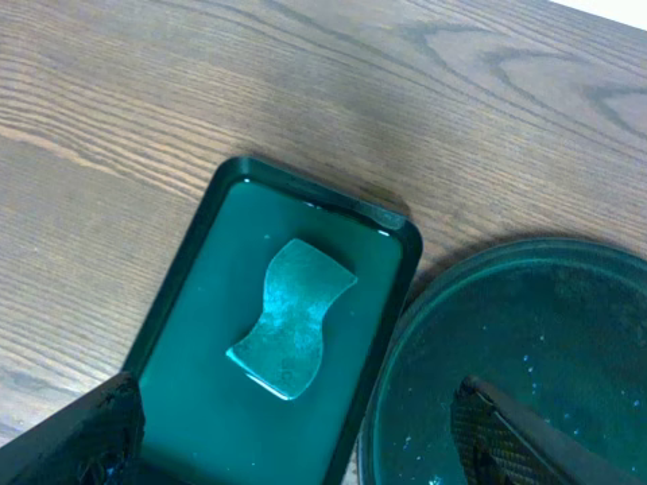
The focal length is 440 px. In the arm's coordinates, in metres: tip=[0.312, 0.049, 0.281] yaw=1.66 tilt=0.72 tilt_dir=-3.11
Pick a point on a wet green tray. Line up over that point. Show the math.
Wet green tray: at (231, 435)
Spot straight below the gripper: (277, 371)
Error right in the image: about -0.037 m
Error up in the image: about -0.052 m
Image right, in the arm's axes = (cos(yaw), sin(yaw)) = (cos(1.66), sin(1.66)) = (-0.089, 0.996)
Image up, in the arm's axes = (-sin(yaw), cos(yaw)) = (-0.996, -0.089)
Move = error right * image right + error up * image up = -0.037 * (-0.089, 0.996) + (-0.052) * (-0.996, -0.089) = (0.055, -0.032) m
Goal = tip + move = (0.312, 0.049) + (0.055, -0.032) = (0.367, 0.017) m
Distance to move = sqrt(0.055^2 + (-0.032)^2) = 0.064 m
Lined up already (within 0.02 m)? 0.064 >= 0.02, so no
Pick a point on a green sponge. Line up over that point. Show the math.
Green sponge: at (278, 352)
Spot straight below the gripper: (277, 371)
Error right in the image: about 0.000 m
Error up in the image: about 0.015 m
Image right, in the arm's axes = (cos(yaw), sin(yaw)) = (cos(1.66), sin(1.66)) = (-0.089, 0.996)
Image up, in the arm's axes = (-sin(yaw), cos(yaw)) = (-0.996, -0.089)
Move = error right * image right + error up * image up = 0.000 * (-0.089, 0.996) + 0.015 * (-0.996, -0.089) = (-0.015, -0.001) m
Goal = tip + move = (0.312, 0.049) + (-0.015, -0.001) = (0.297, 0.048) m
Distance to move = sqrt((-0.015)^2 + (-0.001)^2) = 0.015 m
Lined up already (within 0.02 m)? 0.015 < 0.02, so yes
